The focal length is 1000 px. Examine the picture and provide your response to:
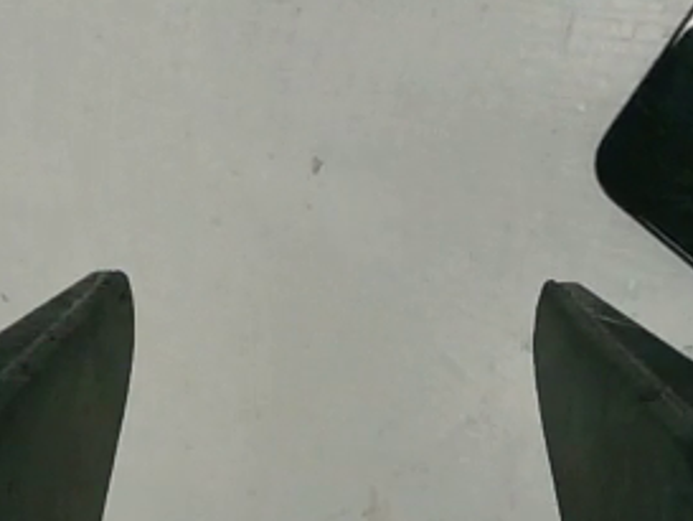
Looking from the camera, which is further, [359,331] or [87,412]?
[359,331]

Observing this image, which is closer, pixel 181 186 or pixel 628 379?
pixel 628 379

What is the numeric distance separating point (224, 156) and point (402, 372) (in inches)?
4.01

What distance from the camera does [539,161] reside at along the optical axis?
0.272 m

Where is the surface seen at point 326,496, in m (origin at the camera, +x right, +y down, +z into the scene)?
(-0.006, 0.074, 0.324)

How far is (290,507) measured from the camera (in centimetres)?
33.5

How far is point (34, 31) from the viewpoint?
1.372 ft

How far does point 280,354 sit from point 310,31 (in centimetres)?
10.7

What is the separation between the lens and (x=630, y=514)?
0.344 ft

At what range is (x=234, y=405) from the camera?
0.349 metres

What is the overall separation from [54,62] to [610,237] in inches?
9.97

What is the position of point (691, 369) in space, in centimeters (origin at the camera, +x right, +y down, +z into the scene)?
(3.7, 1.2, 10.7)

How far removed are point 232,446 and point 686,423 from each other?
272mm

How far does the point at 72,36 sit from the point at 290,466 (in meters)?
0.196

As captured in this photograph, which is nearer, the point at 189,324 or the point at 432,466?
the point at 432,466

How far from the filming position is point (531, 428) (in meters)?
0.277

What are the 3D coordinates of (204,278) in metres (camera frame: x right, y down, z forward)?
(-0.050, 0.006, 0.357)

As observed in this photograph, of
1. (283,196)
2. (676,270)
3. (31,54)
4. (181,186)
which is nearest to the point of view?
(676,270)

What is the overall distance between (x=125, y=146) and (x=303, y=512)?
0.152m

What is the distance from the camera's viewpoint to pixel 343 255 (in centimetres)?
31.6

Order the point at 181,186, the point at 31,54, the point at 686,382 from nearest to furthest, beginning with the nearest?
the point at 686,382 → the point at 181,186 → the point at 31,54

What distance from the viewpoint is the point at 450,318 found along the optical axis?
0.959 ft

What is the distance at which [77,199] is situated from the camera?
1.319 feet
